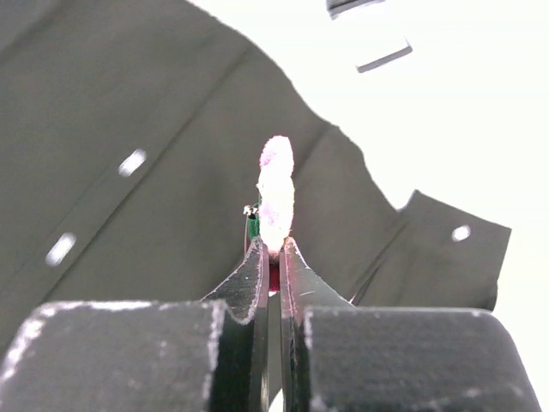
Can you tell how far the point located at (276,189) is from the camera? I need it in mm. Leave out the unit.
123

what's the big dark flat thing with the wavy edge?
dark fabric, possibly a garment

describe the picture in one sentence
A two-fingered gripper is over a dark piece of fabric with small shiny spots, lying on a bright white surface.

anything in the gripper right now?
Yes, a small whitish-pink item is pinched between the fingertips.

